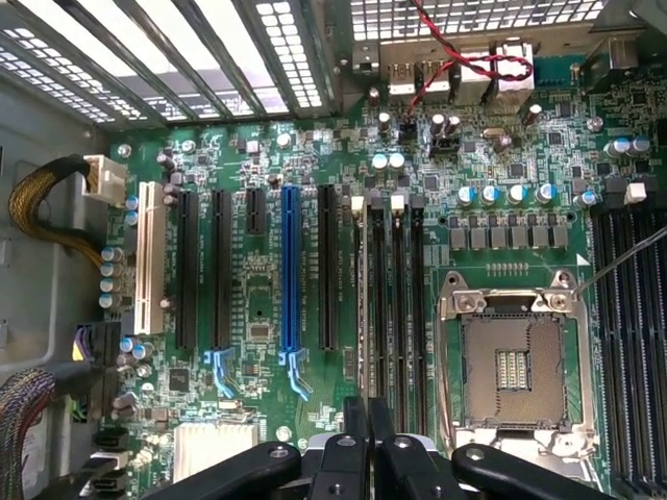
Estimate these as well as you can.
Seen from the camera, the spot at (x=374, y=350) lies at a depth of 22.0 centimetres.
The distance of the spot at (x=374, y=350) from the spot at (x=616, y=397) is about 12.2 centimetres.
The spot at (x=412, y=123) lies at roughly 21.3 centimetres from the camera.
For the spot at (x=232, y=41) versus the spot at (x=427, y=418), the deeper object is the spot at (x=427, y=418).
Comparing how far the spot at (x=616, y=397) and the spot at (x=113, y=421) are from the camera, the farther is the spot at (x=113, y=421).
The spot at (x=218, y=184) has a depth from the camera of 24.3 centimetres.
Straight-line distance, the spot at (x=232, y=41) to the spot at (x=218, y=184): 9.1 centimetres.
